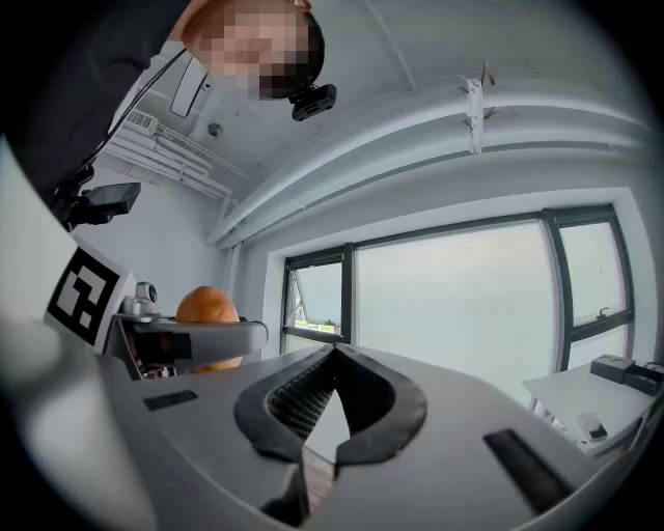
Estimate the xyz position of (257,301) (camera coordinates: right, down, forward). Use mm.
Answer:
(-876, 428, 1659)

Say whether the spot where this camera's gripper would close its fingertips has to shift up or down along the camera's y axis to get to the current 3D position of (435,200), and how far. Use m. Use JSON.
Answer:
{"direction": "up", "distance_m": 0.437}

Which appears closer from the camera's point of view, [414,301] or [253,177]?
[414,301]

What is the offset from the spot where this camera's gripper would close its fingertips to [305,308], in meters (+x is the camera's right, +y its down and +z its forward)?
(-0.360, 0.512, 1.810)

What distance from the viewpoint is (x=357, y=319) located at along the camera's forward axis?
1.304 metres

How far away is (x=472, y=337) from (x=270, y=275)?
6.325 feet

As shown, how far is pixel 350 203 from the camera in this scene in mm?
1183

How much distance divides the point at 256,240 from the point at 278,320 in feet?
3.503

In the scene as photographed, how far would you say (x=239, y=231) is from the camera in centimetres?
163.6

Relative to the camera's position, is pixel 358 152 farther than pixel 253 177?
No

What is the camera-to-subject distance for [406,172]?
872mm

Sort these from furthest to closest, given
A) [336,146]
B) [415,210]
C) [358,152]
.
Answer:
1. [415,210]
2. [358,152]
3. [336,146]

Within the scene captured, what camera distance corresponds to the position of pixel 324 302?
173.4 centimetres

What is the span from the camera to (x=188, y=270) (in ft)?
5.630

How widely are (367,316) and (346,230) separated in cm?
73.9

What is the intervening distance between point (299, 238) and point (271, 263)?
533 mm

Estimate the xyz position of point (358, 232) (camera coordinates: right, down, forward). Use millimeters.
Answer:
(185, -241, 1199)

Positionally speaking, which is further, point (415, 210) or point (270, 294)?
point (270, 294)

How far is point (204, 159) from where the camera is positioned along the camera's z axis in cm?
173.0

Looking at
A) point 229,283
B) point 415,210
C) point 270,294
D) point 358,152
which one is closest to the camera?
point 358,152

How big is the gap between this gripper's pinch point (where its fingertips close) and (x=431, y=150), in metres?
0.977

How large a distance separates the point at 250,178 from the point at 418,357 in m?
3.205

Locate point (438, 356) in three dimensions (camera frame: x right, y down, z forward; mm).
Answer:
(744, 665, 912)

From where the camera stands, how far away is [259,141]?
1.658 metres

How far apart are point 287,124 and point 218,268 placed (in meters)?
2.177

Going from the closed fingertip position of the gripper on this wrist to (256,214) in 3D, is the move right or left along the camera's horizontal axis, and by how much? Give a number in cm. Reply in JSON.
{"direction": "left", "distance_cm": 76.1}

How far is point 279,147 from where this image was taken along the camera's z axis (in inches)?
69.80
